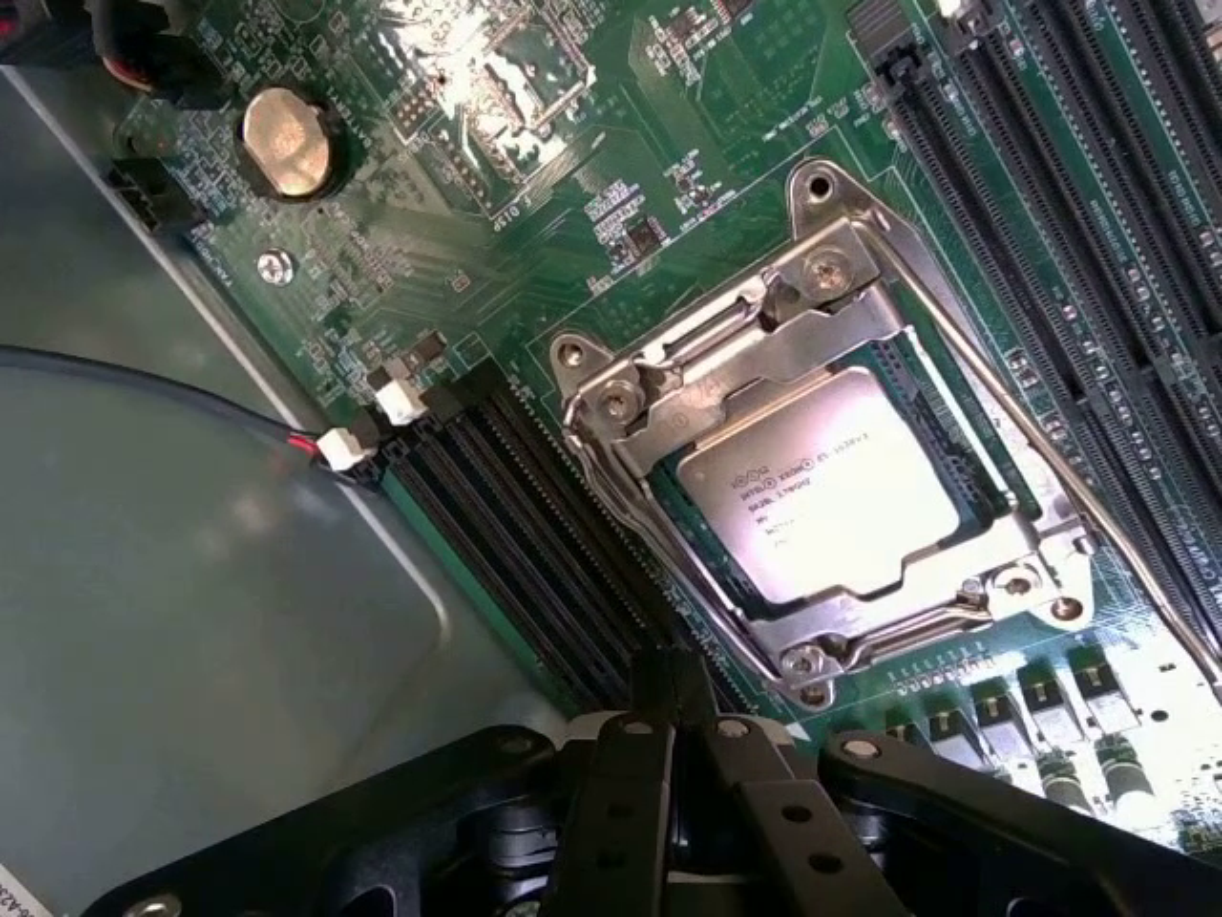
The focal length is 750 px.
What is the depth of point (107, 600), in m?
0.126
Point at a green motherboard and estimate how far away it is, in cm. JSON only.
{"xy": [575, 134], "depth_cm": 13.7}
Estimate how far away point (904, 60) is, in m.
0.105
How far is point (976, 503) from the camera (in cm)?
13.9
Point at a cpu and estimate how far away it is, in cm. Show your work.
Position in the image: (821, 488)
Opposite edges: (734, 557), (915, 436)
Span in pixels = √((915 − 734)² + (557 − 436)²) = 218 px
Real span ≈ 4.3 cm
Distance from the camera = focal length × real span / span in pixels = 750 × 4.3 / 218 = 14.8 cm
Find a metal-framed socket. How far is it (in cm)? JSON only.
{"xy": [1041, 518], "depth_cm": 14.0}
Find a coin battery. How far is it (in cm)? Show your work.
Position in the image: (293, 144)
Opposite edges: (258, 94), (323, 186)
Span in pixels = √((323 − 258)² + (186 − 94)²) = 113 px
Real span ≈ 2.1 cm
Distance from the camera = focal length × real span / span in pixels = 750 × 2.1 / 113 = 13.9 cm
